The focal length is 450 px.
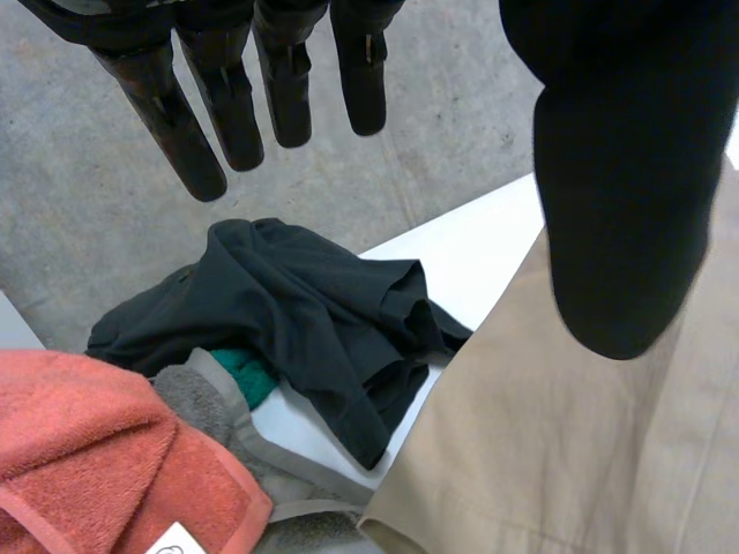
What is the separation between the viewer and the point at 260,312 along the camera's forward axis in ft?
1.241

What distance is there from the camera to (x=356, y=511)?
0.834ft

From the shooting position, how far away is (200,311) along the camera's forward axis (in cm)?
38.2

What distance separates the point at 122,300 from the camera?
2.129ft

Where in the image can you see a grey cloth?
(221, 420)

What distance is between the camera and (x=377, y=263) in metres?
0.406
